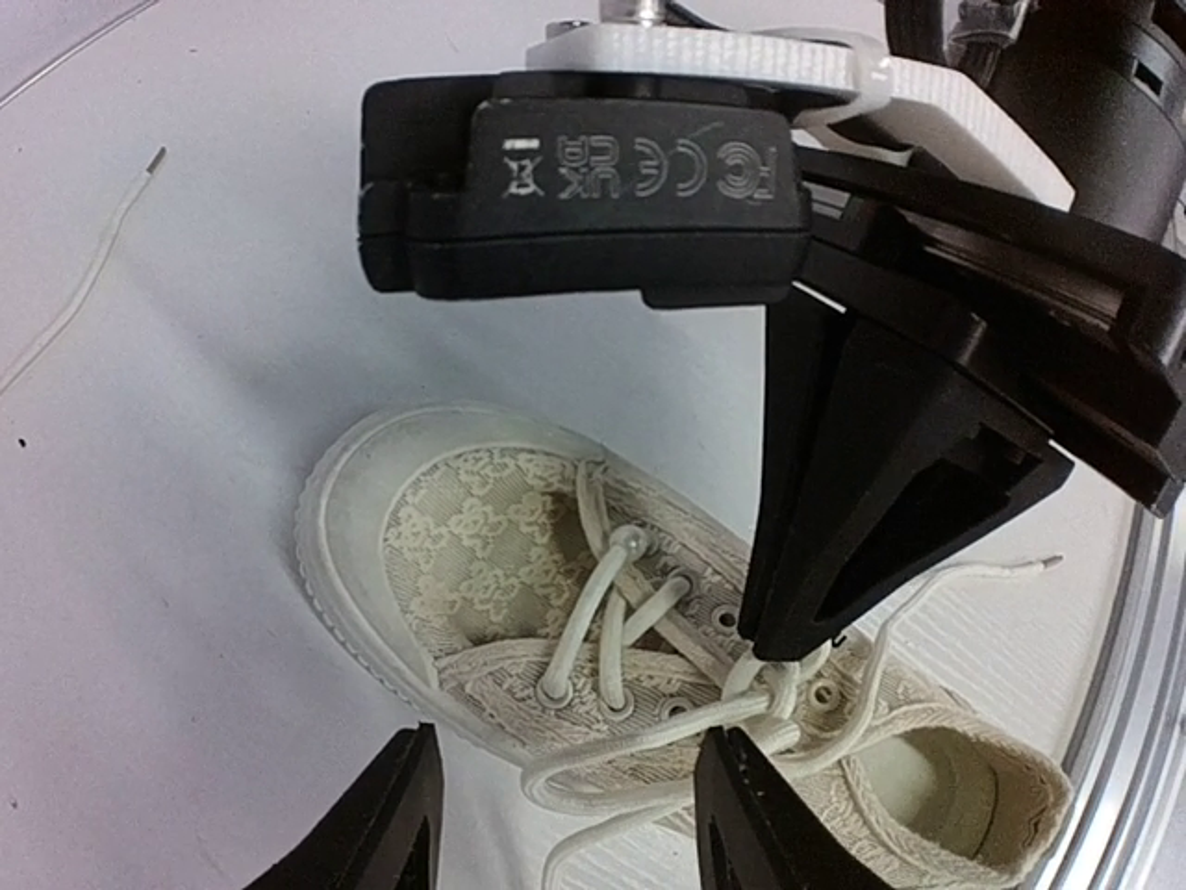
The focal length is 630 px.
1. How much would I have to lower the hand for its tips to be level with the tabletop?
About 10.3 cm
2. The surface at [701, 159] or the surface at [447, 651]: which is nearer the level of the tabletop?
The surface at [447, 651]
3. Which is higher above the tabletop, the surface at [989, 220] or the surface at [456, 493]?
The surface at [989, 220]
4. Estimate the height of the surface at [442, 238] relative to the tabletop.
About 16.3 cm
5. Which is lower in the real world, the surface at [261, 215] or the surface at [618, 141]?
The surface at [261, 215]
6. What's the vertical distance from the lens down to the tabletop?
About 20.9 cm
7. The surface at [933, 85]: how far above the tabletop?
About 17.3 cm
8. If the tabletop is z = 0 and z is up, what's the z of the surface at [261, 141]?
About 0.0 cm
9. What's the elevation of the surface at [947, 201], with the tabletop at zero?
About 15.5 cm
